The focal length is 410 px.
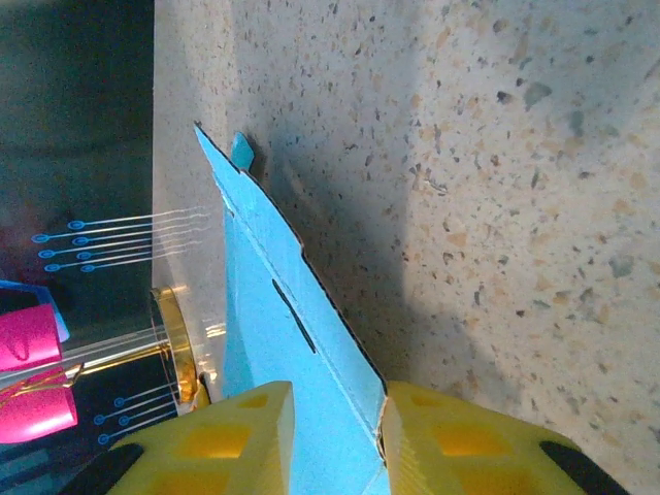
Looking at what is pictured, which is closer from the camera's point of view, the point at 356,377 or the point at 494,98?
the point at 494,98

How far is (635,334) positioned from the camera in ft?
0.23

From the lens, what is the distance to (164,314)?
0.47 meters

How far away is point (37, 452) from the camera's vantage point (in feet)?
2.30

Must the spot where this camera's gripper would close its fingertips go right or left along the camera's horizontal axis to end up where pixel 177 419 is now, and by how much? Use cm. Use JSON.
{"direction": "left", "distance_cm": 2.9}

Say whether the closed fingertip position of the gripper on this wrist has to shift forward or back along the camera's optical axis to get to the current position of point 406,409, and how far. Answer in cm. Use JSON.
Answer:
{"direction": "back", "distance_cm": 1.8}

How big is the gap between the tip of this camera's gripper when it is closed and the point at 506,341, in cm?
4.2

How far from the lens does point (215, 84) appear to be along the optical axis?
0.22 m

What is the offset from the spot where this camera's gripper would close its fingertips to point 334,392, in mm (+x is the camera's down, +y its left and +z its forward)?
(22, 0, 71)

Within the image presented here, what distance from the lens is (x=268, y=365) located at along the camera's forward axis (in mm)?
233

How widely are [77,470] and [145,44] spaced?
2.422ft

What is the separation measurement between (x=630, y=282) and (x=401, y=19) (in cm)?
7.9

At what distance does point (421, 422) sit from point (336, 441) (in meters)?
0.11

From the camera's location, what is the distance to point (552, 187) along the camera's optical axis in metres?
0.08

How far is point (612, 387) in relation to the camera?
76 mm

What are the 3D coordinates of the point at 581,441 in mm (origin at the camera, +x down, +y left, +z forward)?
(40, -52, 84)

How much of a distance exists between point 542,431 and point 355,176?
89 mm

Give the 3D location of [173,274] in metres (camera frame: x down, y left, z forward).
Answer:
(0.027, 0.184, 0.470)

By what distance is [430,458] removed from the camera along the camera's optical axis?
0.198 feet

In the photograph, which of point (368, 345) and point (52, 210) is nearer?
point (368, 345)

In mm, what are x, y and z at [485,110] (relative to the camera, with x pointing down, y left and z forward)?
(-31, -33, 87)

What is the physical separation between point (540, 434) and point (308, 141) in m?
0.12

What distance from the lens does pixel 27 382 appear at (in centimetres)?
52.0

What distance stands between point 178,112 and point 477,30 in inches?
10.61

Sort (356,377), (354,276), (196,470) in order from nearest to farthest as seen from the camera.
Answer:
(196,470) < (356,377) < (354,276)

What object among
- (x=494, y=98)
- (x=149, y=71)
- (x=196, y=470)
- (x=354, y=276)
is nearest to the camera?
(x=196, y=470)

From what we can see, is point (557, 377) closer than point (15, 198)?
Yes
